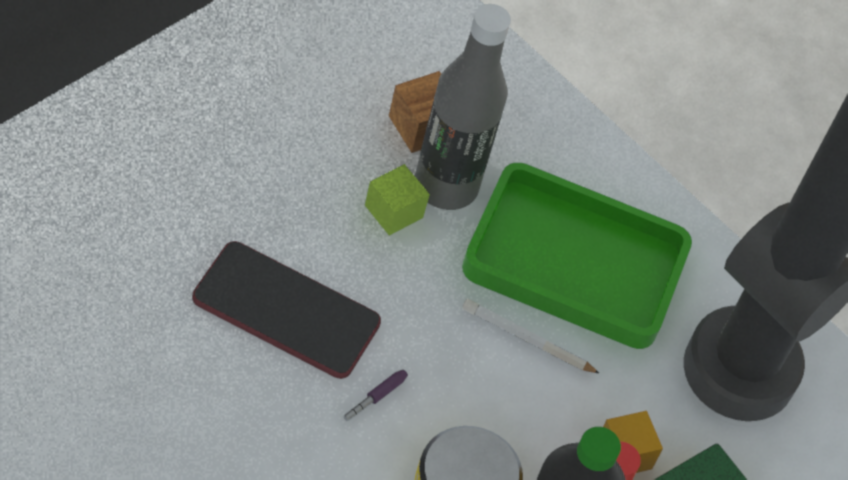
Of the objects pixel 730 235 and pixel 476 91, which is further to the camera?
pixel 730 235

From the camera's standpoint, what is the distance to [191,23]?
1889mm

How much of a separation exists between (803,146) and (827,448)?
1.40 m

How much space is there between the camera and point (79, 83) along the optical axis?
1.83 m

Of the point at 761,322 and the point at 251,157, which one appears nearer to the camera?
the point at 761,322

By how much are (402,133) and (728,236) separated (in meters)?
0.31

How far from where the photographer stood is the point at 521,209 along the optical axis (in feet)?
5.98

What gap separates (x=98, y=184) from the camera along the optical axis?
1.77 metres

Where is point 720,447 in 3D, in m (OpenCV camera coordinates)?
(0.246, 0.172, 1.684)

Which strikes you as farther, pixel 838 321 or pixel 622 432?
pixel 838 321

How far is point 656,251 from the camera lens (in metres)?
1.82

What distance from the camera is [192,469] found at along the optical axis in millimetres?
1634

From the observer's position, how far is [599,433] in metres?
1.48

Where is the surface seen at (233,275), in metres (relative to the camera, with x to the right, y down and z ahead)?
(-0.163, 0.030, 1.732)

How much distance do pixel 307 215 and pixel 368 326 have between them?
127mm

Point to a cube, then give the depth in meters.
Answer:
(396,199), 1.766 meters

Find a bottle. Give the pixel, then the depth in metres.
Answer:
(466,114), 1.701 metres

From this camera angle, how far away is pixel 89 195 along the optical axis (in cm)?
176.5

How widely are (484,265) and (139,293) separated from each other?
11.69 inches
